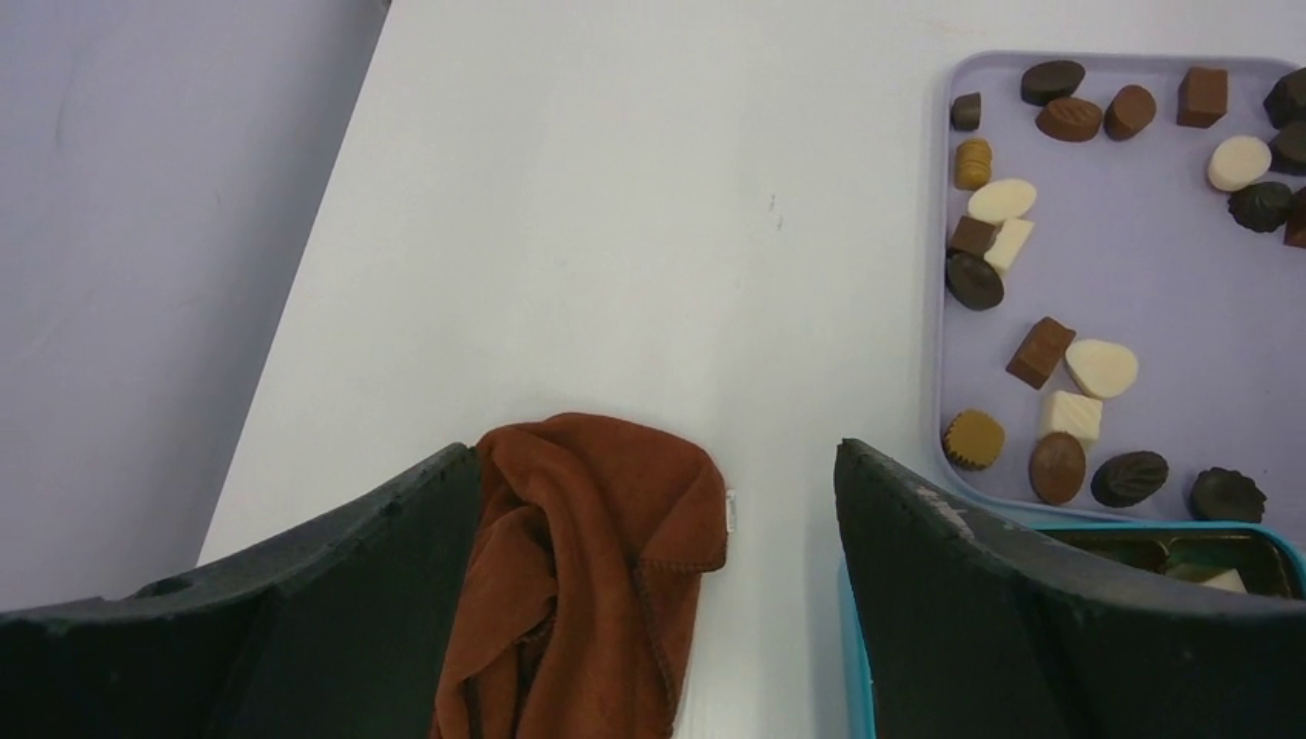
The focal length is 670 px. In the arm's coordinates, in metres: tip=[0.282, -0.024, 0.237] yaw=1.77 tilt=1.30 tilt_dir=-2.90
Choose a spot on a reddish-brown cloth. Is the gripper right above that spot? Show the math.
Reddish-brown cloth: pixel (601, 535)
Spot straight below the gripper: (714, 575)
Offset right in the picture ≈ -0.056 m
Offset up in the picture ≈ 0.017 m
Picture right, in the arm's axes = (cos(yaw), sin(yaw)) = (cos(1.77), sin(1.77)) = (-0.198, 0.980)
Picture up, in the arm's axes = (-sin(yaw), cos(yaw)) = (-0.980, -0.198)
Move = offset right × picture right + offset up × picture up = -0.056 × (-0.198, 0.980) + 0.017 × (-0.980, -0.198) = (-0.006, -0.058) m
New position = tip + move = (0.282, -0.024) + (-0.006, -0.058) = (0.276, -0.082) m
Length of the move = √((-0.006)² + (-0.058)²) = 0.058 m
Lined up (within 0.02 m)? 0.058 ≥ 0.02, so no
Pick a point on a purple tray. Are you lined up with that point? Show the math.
Purple tray: pixel (1140, 268)
Spot straight below the gripper: (714, 575)
Offset right in the picture ≈ 0.253 m
Offset up in the picture ≈ 0.164 m
Picture right, in the arm's axes = (cos(yaw), sin(yaw)) = (cos(1.77), sin(1.77)) = (-0.198, 0.980)
Picture up, in the arm's axes = (-sin(yaw), cos(yaw)) = (-0.980, -0.198)
Move = offset right × picture right + offset up × picture up = 0.253 × (-0.198, 0.980) + 0.164 × (-0.980, -0.198) = (-0.211, 0.215) m
New position = tip + move = (0.282, -0.024) + (-0.211, 0.215) = (0.071, 0.191) m
Length of the move = √((-0.211)² + 0.215²) = 0.301 m
Lined up (within 0.02 m)? 0.301 ≥ 0.02, so no
